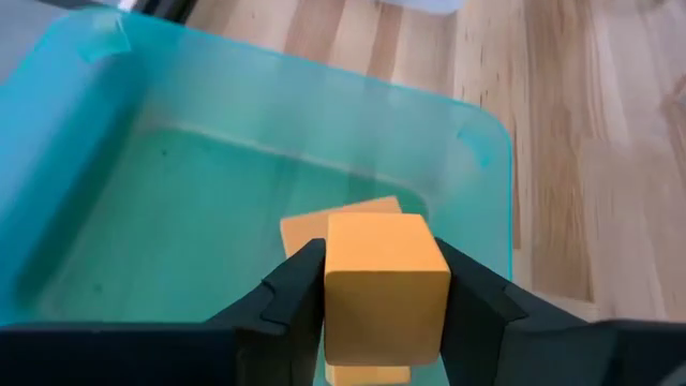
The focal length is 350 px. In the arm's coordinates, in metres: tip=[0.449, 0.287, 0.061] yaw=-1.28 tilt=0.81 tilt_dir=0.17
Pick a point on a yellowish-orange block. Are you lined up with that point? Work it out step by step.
Yellowish-orange block: pixel (387, 272)
Spot straight below the gripper: (377, 256)
Offset right in the picture ~ -0.004 m
Offset up in the picture ~ -0.012 m
Picture right, in the arm's axes = (cos(yaw), sin(yaw)) = (cos(-1.28), sin(-1.28)) = (0.287, -0.958)
Picture up, in the arm's axes = (-sin(yaw), cos(yaw)) = (0.958, 0.287)
Move = offset right * picture right + offset up * picture up = -0.004 * (0.287, -0.958) + (-0.012) * (0.958, 0.287) = (-0.013, 0.000) m
Target = tip + move = (0.449, 0.287) + (-0.013, 0.000) = (0.436, 0.287) m
Length of the move = sqrt((-0.013)**2 + 0.000**2) = 0.013 m
Lined up (within 0.02 m)? 0.013 < 0.02, so yes
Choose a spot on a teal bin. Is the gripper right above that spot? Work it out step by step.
Teal bin: pixel (184, 135)
Spot straight below the gripper: (377, 256)
Offset right in the picture ~ -0.092 m
Offset up in the picture ~ 0.081 m
Picture right, in the arm's axes = (cos(yaw), sin(yaw)) = (cos(-1.28), sin(-1.28)) = (0.287, -0.958)
Picture up, in the arm's axes = (-sin(yaw), cos(yaw)) = (0.958, 0.287)
Move = offset right * picture right + offset up * picture up = -0.092 * (0.287, -0.958) + 0.081 * (0.958, 0.287) = (0.051, 0.111) m
Target = tip + move = (0.449, 0.287) + (0.051, 0.111) = (0.500, 0.398) m
Length of the move = sqrt(0.051**2 + 0.111**2) = 0.122 m
Lined up (within 0.02 m)? 0.122 >= 0.02, so no
